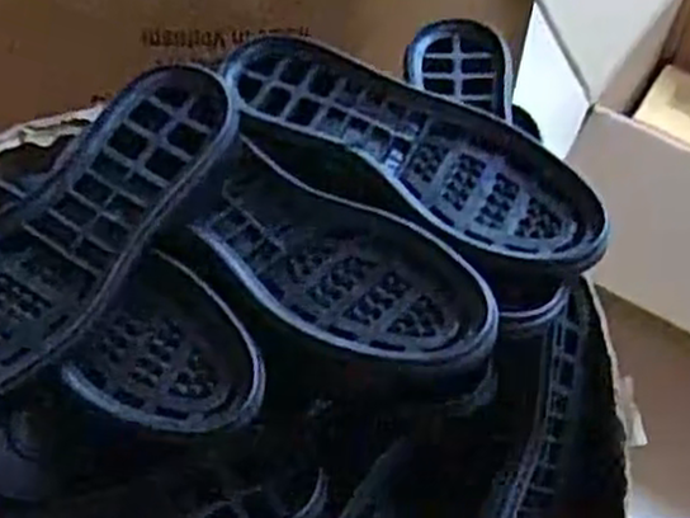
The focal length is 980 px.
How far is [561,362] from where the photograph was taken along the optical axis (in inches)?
23.21

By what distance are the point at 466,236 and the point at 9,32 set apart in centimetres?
47.3

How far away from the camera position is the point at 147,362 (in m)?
0.533

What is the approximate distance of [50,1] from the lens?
81.6 cm

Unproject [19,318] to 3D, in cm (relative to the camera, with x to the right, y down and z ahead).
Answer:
(-16.9, 3.1, 51.9)

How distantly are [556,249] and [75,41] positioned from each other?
0.485m

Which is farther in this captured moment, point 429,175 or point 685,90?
point 685,90

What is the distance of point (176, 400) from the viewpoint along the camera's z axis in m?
0.522

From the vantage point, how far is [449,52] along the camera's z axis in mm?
649

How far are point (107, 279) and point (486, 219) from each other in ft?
0.699

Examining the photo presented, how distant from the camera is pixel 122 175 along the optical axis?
53.8cm

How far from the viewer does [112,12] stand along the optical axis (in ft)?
2.717

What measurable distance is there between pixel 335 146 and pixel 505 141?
3.95 inches

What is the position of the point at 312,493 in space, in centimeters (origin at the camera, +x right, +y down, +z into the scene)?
(-1.7, 12.7, 53.4)

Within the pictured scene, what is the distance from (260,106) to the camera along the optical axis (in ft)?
1.929

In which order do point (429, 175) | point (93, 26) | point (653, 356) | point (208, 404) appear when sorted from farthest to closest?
point (653, 356)
point (93, 26)
point (429, 175)
point (208, 404)

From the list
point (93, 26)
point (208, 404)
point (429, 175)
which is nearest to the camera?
point (208, 404)

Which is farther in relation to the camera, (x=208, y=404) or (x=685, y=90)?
(x=685, y=90)

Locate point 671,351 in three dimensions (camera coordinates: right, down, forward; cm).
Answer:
(32.9, 9.3, 98.3)

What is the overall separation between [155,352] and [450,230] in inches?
6.92

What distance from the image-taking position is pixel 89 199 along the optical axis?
53.6 centimetres

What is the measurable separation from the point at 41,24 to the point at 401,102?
1.238ft
